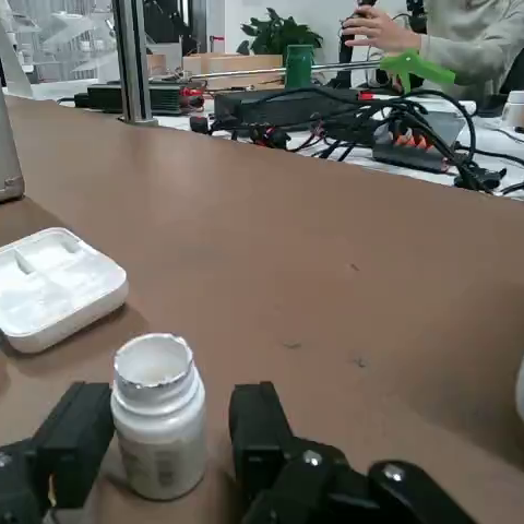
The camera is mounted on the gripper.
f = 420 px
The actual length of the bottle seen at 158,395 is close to 6.0 centimetres.
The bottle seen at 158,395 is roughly 2.9 centimetres across.
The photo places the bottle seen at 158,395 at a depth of 13.1 centimetres.
